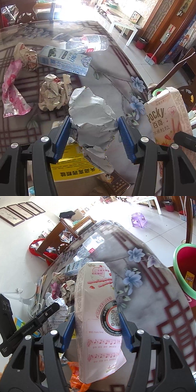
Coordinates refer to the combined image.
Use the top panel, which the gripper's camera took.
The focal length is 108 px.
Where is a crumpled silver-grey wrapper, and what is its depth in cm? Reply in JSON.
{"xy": [93, 118], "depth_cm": 10.6}
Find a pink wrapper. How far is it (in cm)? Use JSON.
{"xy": [12, 90], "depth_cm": 19.5}
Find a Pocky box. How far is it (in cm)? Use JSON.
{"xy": [167, 116], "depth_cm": 14.1}
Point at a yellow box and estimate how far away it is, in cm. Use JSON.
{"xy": [74, 163], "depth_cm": 14.1}
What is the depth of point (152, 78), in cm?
169.9
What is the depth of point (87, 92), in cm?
11.6
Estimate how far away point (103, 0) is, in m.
3.013
